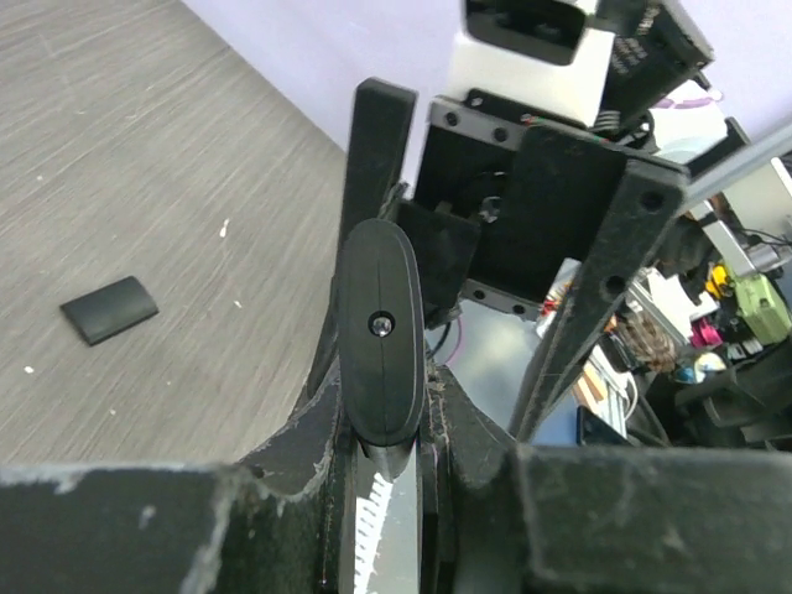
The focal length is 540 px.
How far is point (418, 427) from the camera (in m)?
0.092
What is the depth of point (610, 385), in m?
1.011
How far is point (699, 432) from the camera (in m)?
2.749
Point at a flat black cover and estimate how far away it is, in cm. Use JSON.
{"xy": [110, 309], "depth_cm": 42.8}
